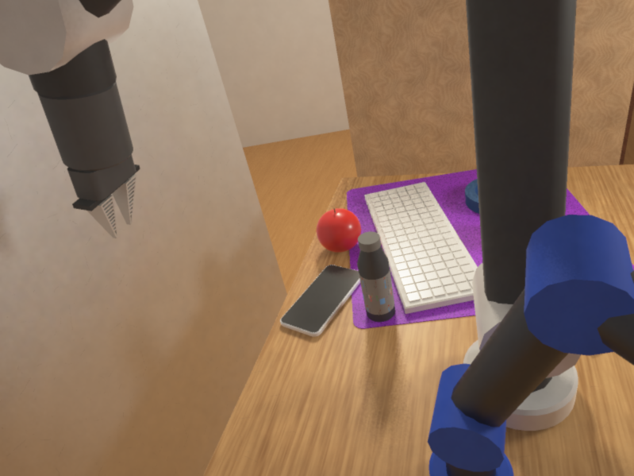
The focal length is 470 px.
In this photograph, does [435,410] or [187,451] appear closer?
[435,410]

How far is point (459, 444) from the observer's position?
1.278 feet

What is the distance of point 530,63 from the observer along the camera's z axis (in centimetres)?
32.4

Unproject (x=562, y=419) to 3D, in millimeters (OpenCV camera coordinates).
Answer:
(269, 198, 513)

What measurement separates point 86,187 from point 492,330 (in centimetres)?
42.5

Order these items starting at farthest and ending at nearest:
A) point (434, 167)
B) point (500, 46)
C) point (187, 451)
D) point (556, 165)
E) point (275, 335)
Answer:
point (434, 167), point (187, 451), point (275, 335), point (556, 165), point (500, 46)

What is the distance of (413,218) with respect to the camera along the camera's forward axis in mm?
872

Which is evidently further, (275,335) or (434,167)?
(434,167)

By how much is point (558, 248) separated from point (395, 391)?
0.36 metres

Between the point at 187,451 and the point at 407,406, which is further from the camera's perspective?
the point at 187,451

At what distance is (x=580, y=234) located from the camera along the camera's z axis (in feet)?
0.95

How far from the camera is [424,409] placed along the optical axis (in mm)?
564

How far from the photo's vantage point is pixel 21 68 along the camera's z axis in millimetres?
382

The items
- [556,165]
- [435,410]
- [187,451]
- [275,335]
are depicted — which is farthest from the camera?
[187,451]

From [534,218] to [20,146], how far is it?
1.967 ft

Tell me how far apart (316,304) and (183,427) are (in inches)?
16.11

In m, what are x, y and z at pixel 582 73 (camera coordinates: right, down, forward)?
(0.566, -0.350, 0.998)

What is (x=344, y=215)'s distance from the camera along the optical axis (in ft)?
2.70

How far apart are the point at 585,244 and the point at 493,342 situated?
10.2 cm

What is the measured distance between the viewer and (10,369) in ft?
1.90

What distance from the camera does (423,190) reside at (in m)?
0.95

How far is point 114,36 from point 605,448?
2.094 ft

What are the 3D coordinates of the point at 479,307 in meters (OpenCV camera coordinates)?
(0.172, 0.073, 0.494)
